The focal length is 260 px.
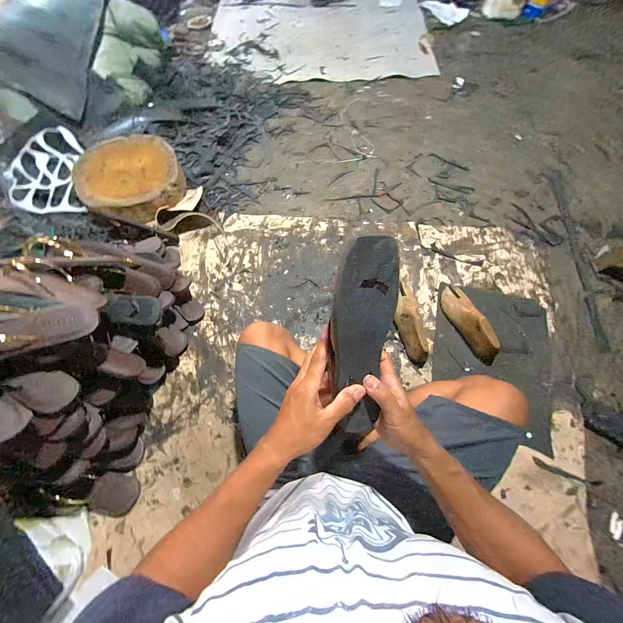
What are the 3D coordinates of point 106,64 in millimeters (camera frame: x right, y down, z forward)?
(-804, -973, 1038)

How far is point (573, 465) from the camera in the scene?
2.063 feet

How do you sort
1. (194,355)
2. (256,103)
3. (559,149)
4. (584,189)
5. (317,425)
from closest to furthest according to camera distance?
(317,425)
(194,355)
(584,189)
(559,149)
(256,103)

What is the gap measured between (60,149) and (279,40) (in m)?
1.233

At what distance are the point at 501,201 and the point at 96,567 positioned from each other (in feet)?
5.093

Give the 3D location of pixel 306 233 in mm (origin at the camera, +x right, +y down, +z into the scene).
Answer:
(-19, -275, 936)

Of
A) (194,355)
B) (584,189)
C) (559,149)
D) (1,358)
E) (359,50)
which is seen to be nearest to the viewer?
(1,358)

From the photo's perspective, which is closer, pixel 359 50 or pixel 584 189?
pixel 584 189

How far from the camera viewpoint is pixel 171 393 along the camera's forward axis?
0.724m

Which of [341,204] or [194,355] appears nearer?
[194,355]

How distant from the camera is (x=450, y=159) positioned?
1.017m

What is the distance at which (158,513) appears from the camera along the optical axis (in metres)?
0.617

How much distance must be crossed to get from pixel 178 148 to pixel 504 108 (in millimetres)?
1389

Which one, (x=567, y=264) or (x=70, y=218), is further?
(x=70, y=218)

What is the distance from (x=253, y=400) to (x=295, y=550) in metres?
0.301

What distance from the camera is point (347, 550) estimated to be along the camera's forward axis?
22.7cm

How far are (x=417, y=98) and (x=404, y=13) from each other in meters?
0.678

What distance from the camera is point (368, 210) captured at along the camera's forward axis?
0.976 metres

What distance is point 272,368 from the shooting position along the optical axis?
511mm

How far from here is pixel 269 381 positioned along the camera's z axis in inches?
19.78

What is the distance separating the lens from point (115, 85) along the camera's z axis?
42.36 inches

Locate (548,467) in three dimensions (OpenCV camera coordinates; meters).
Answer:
(0.570, 0.374, 0.634)

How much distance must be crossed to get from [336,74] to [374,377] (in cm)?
158.8
